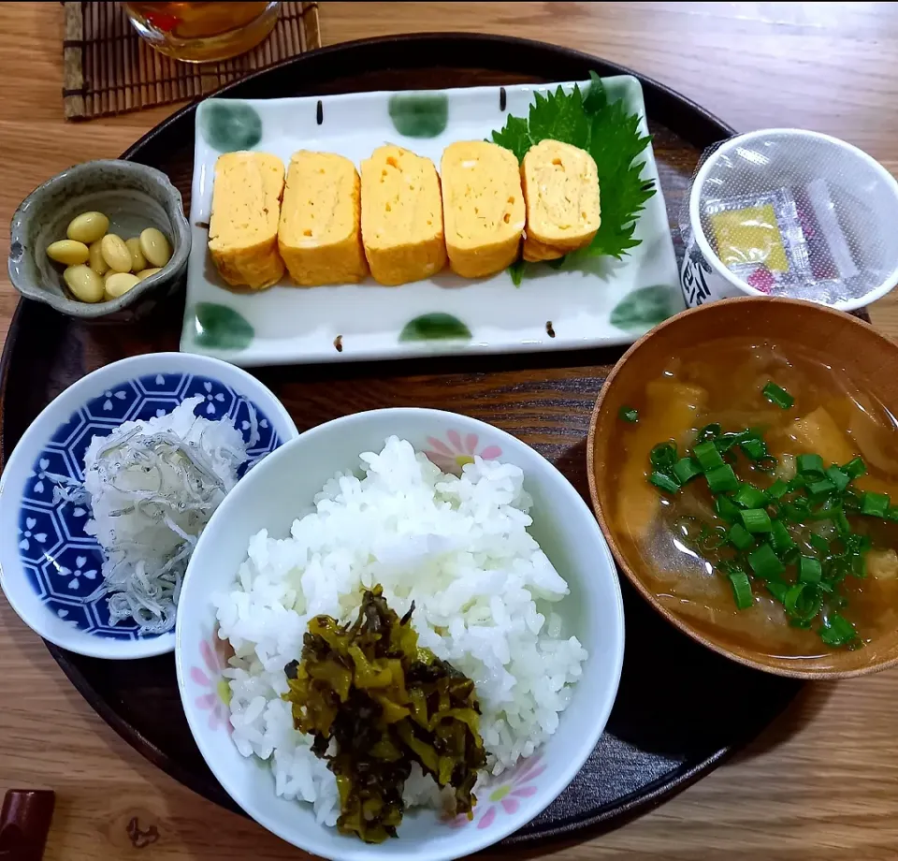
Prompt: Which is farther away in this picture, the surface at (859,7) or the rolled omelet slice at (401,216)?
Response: the surface at (859,7)

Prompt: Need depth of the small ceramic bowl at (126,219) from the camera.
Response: 0.48m

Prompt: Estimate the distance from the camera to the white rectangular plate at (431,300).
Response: 0.48m

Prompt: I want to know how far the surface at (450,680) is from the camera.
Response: 0.36m

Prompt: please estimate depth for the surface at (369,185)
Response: 0.48m

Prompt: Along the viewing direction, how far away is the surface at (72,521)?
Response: 0.42m

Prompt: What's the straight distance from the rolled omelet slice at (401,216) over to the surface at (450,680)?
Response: 0.21m

